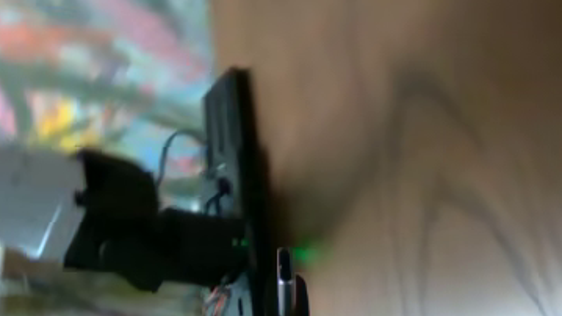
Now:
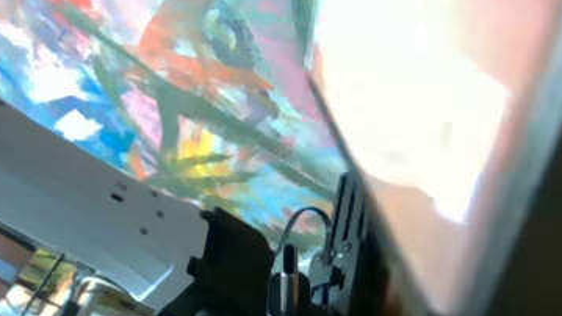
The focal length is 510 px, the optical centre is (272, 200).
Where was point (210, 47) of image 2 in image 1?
[35, 9]
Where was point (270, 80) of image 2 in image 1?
[110, 29]
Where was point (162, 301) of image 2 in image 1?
[61, 245]
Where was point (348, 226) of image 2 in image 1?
[222, 137]
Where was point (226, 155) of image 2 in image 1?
[89, 120]
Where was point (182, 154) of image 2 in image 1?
[42, 132]
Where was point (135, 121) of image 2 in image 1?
out of view
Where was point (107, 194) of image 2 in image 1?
out of view
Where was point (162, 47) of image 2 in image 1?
out of view
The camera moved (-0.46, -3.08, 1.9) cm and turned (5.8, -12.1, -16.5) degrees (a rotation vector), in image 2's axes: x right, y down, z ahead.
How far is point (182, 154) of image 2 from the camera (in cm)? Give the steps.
Match in image 1: (42, 132)
Lens distortion: small
With the camera's turn undone = (42, 132) rotated by (-5.8, 12.1, 16.5) degrees = (182, 143)
Shift in y = 143 − 154 = -11 px
Pixels from centre = 143 − 200 = -57 px
Depth = (focal length × move down − pixels from centre × move ahead) ÷ shift = (510 × (-3.08) − (-57) × 1.9) ÷ (-11) = (-1570.8 − (-108.3)) ÷ (-11) = -1462.5 ÷ (-11) = 133.0 cm
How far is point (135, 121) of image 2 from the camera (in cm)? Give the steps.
Match in image 1: out of view, so can't triangulate
Depth ≈ 125.2 cm
